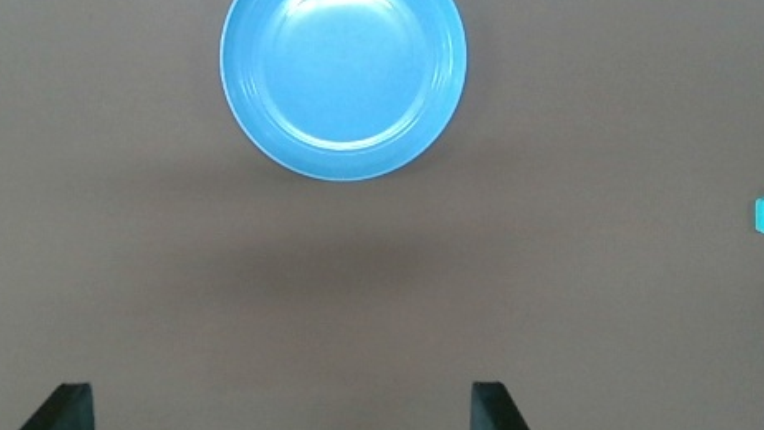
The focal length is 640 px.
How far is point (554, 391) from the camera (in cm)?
59.4
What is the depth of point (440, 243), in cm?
56.6
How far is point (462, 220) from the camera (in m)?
0.562
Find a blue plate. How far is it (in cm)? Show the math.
Position in the image: (344, 55)
Edge pixels: (220, 57), (467, 57)
Size in pixels = 467 - 220 = 247 px
Actual size ≈ 19.7 cm
Distance from the camera = focal length × actual size / size in pixels = 640 × 19.7 / 247 = 51.0 cm
